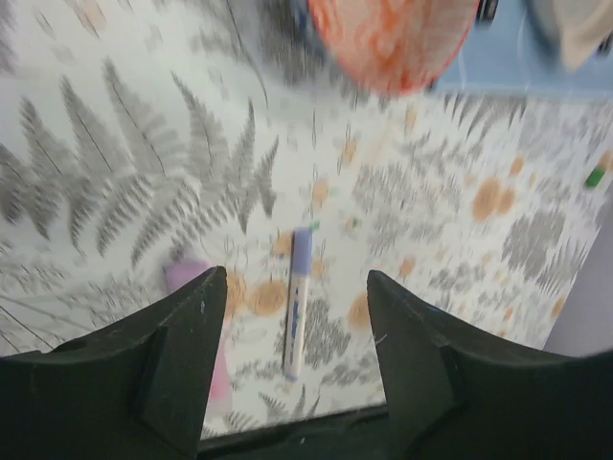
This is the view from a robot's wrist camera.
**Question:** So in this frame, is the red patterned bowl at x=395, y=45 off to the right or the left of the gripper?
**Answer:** right

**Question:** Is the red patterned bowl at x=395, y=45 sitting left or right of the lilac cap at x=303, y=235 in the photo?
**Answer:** right

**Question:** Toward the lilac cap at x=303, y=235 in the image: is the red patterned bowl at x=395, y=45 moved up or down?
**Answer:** down

